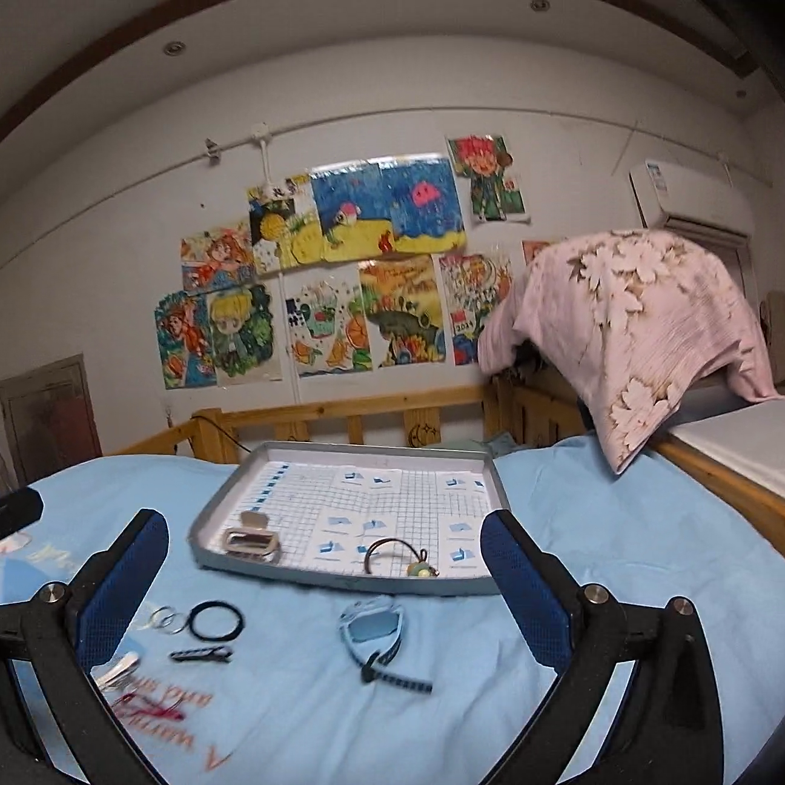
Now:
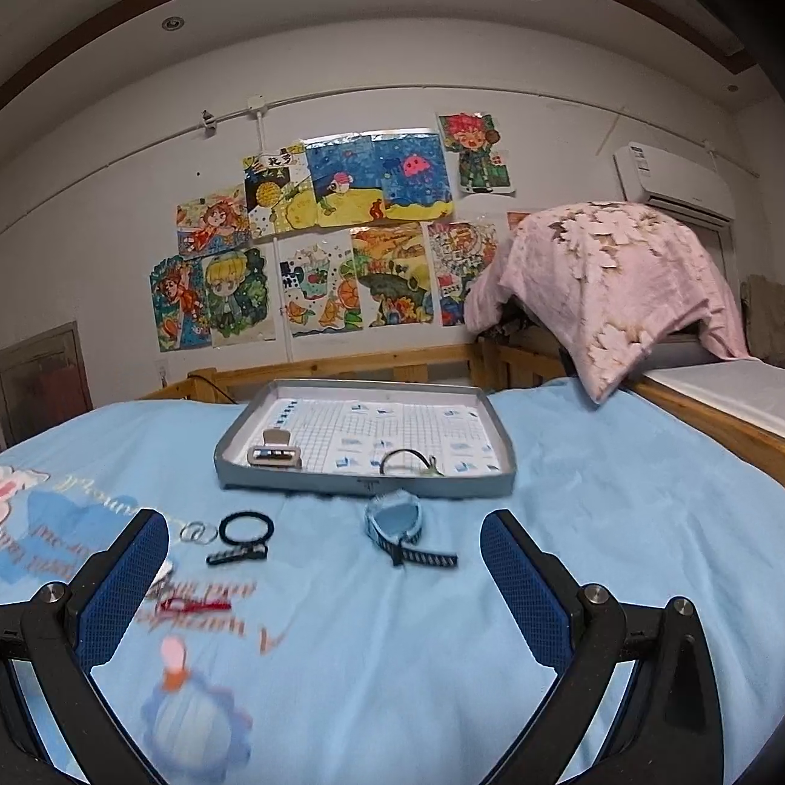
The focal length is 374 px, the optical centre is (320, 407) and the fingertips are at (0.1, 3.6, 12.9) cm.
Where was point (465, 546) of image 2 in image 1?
[446, 665]
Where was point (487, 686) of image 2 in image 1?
out of view
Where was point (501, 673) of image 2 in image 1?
out of view
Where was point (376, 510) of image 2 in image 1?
[351, 619]
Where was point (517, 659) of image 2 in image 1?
out of view
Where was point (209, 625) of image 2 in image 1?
[160, 733]
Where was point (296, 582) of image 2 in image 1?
[254, 695]
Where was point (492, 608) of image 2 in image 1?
[455, 755]
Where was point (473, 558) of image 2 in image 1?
[451, 683]
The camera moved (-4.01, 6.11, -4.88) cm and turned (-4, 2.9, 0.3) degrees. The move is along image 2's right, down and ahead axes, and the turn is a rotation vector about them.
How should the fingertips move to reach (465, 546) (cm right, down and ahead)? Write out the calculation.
Same point in image 1: (446, 665)
Lens distortion: too large to triangulate
Estimated depth ≈ 28.8 cm
Right of the camera ≈ 12.4 cm
Down from the camera ≈ 11.9 cm
Offset = (right, down, depth) - fingertips = (12.4, 11.9, 28.8) - (0.1, 3.6, 12.9) = (12.3, 8.3, 15.9) cm
Between the fingers? no
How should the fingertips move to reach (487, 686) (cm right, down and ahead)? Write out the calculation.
Same point in image 1: out of view, so can't triangulate
Estimated depth ≈ 14.5 cm
Right of the camera ≈ 9.0 cm
Down from the camera ≈ 15.1 cm
Offset = (right, down, depth) - fingertips = (9.0, 15.1, 14.5) - (0.1, 3.6, 12.9) = (8.9, 11.5, 1.6) cm
Between the fingers? no
